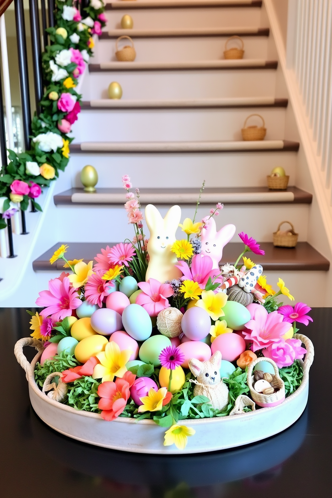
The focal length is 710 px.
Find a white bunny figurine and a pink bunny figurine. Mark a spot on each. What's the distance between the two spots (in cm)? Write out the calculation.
White bunny figurine: at (162, 243), depth ≈ 121.5 cm
Pink bunny figurine: at (215, 240), depth ≈ 123.6 cm
Difference in the image plane ≈ 9.3 cm
Depth difference = 123.6 − 121.5 = 2.1 cm
Total distance = √(difference in the image plane² + depth difference²) = √(9.3² + 2.1²) = 9.5 cm
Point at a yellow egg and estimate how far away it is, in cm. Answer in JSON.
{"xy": [90, 347], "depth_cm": 110.4}
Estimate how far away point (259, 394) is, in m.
1.05
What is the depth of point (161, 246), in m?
1.21
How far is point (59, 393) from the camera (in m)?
1.08
